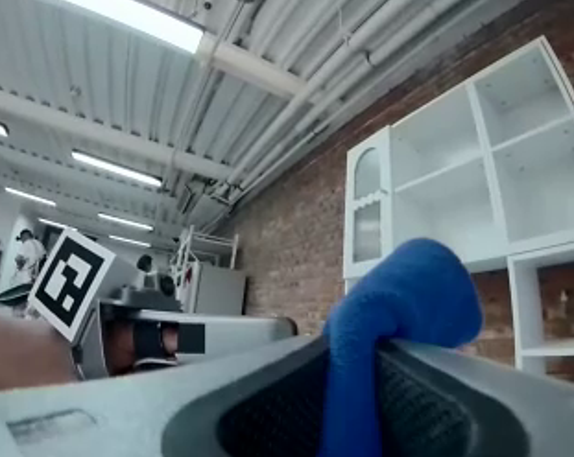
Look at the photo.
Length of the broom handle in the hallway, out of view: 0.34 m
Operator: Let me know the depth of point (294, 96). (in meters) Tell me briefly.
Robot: Depth: 2.11 m.
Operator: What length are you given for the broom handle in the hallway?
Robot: 0.34 m
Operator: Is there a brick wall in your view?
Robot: Yes, a brick wall is visible behind the white shelves.
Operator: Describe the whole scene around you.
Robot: You are looking up into a large indoor space with a corrugated ceiling, exposed pipes and long bright lights. A brick wall with white shelf units is on the right, and a blue fuzzy item is in front of it near your gripper. On the left there is an arm with a black-and-white square marker, with a person in the background.
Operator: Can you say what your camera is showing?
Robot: It shows a blue fuzzy item at the gripper in a room with white shelving, a brick wall and a high metal ceiling.
